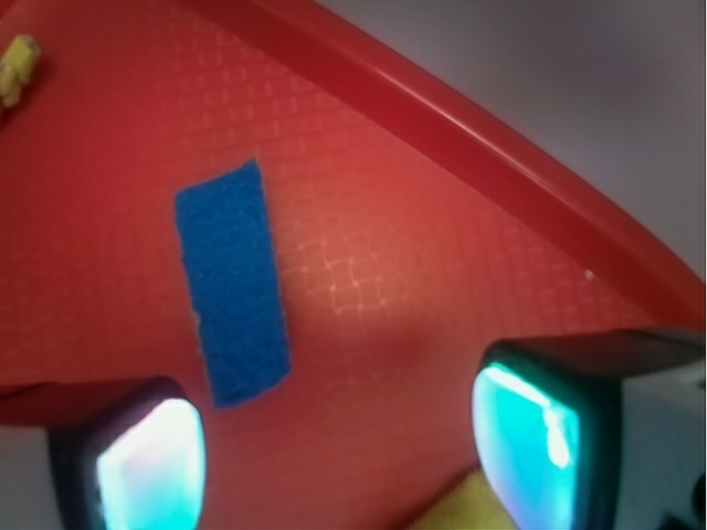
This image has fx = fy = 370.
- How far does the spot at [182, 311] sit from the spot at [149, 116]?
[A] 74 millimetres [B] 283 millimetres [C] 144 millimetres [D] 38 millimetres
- [A]
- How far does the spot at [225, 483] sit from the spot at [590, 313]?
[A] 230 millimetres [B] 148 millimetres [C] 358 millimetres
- [B]
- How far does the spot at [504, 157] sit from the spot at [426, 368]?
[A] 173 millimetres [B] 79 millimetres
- [B]
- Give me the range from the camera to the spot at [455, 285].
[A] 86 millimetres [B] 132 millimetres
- [B]
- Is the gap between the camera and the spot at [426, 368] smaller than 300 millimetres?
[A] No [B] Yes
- [B]
